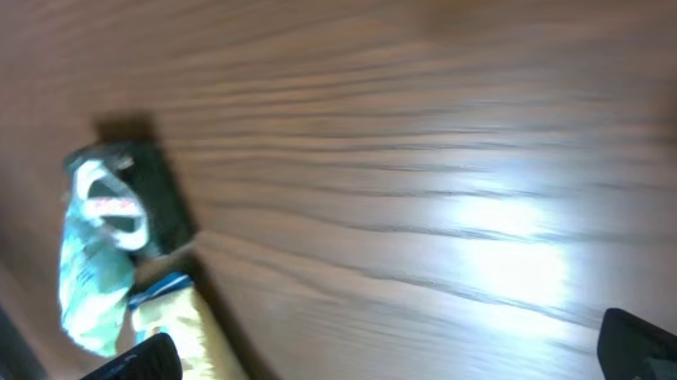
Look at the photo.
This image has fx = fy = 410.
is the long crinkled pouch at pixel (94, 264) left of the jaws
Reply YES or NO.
YES
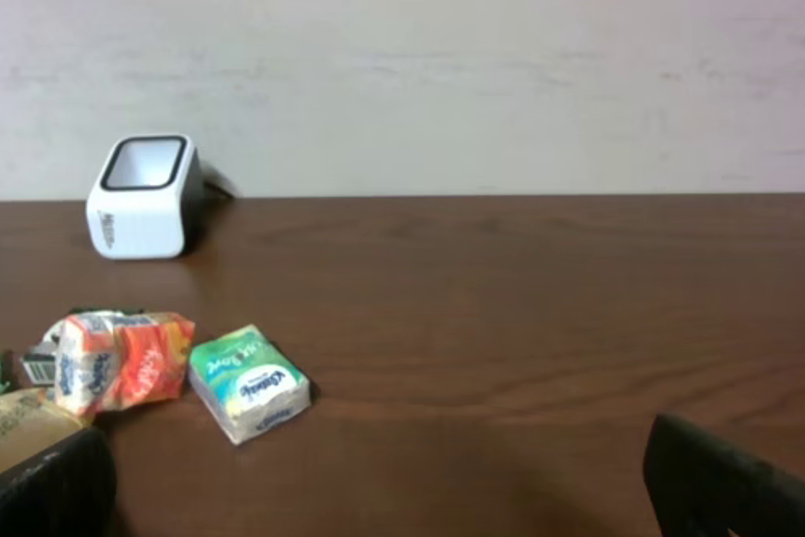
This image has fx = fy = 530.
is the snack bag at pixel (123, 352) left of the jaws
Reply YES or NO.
YES
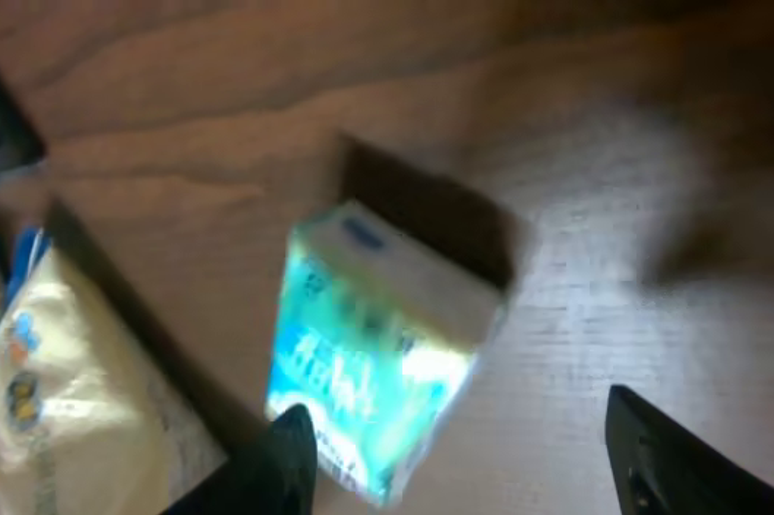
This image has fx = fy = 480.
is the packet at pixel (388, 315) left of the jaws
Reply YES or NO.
YES
